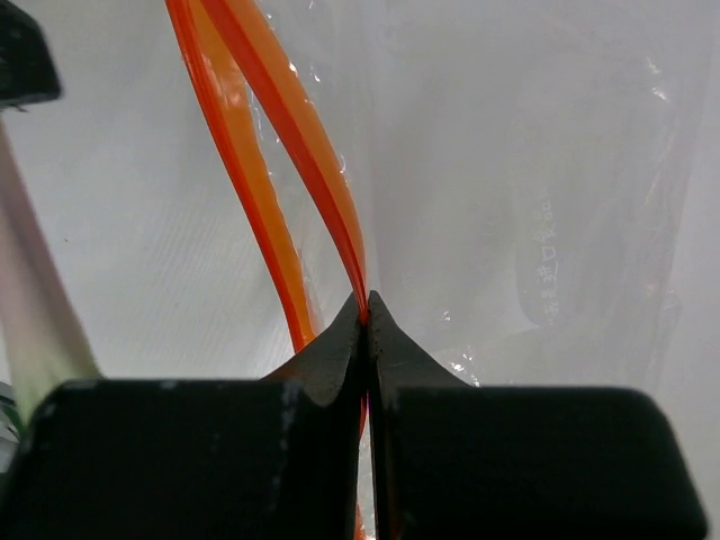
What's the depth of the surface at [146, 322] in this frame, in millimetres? 308 millimetres.
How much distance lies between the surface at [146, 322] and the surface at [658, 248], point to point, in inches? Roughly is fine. 15 inches.
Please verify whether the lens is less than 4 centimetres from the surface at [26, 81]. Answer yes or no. No.
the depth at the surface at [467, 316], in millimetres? 306 millimetres.
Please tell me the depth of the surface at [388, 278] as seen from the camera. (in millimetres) 309 millimetres.
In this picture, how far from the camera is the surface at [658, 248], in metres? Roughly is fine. 0.31 metres.
